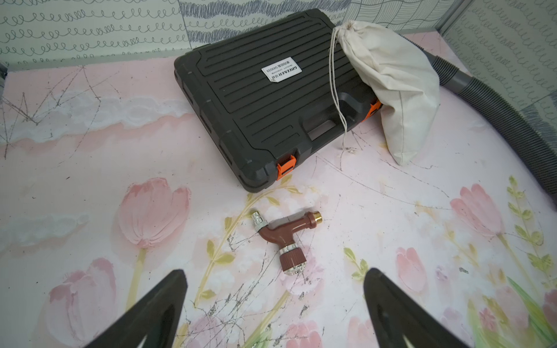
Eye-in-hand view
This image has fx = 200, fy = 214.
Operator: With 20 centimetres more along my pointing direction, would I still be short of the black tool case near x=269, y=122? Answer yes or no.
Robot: yes
